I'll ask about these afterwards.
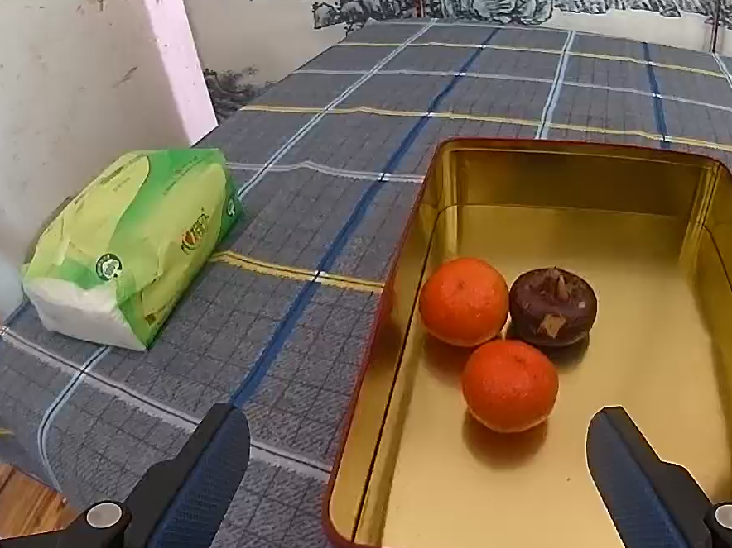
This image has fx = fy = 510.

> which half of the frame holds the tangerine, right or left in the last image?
right
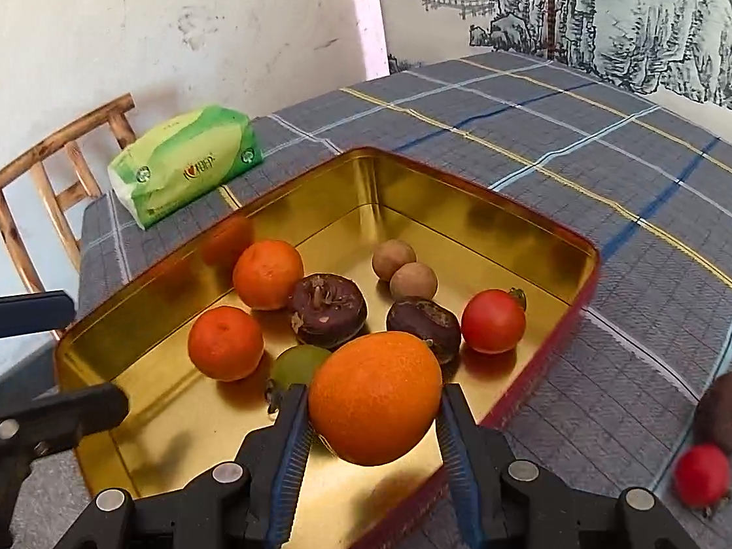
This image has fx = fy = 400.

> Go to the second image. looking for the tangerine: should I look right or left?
left
